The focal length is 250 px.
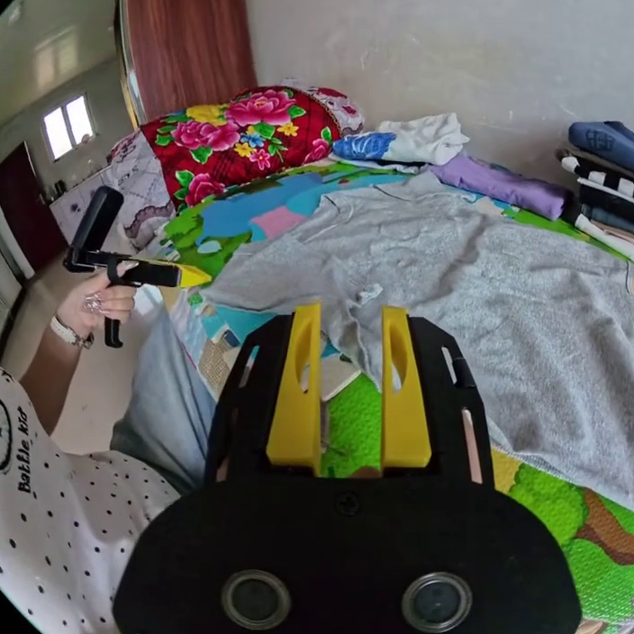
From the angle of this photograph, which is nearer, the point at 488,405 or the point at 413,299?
the point at 488,405

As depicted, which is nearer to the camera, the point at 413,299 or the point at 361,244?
the point at 413,299

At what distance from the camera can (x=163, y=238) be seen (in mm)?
658

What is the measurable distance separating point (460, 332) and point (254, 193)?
2.454 ft

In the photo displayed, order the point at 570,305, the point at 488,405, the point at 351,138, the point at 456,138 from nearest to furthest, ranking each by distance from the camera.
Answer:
1. the point at 488,405
2. the point at 570,305
3. the point at 456,138
4. the point at 351,138

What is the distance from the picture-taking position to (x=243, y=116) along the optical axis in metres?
0.88

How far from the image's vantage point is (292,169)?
2.984 ft

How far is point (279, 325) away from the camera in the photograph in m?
0.10

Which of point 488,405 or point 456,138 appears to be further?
point 456,138

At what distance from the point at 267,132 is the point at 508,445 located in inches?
45.78

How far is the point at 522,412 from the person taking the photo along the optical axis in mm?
179

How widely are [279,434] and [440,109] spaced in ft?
4.15

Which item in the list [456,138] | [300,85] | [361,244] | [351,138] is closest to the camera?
[361,244]

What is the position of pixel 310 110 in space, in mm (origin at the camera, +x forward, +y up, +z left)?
(908, 912, 56)

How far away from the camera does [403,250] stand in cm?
39.7

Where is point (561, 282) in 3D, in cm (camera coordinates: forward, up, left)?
(27.7, 5.3, -38.1)

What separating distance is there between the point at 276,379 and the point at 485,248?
44.0 cm

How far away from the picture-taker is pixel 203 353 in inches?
14.77

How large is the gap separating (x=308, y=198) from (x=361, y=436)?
24.94 inches

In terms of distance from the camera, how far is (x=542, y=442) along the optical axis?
15.1 centimetres

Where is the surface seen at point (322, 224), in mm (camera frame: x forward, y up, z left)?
(508, 192, -10)

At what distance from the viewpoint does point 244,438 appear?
0.07 m

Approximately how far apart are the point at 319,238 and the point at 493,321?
33.5cm
